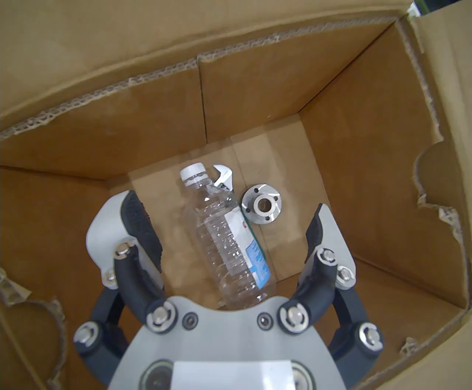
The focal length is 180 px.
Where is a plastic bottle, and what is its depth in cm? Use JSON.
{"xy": [233, 255], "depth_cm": 19.1}
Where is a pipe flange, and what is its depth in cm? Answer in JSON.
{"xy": [261, 203], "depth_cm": 24.6}
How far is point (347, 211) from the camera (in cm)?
23.3
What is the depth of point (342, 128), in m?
0.20
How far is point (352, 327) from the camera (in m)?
0.07
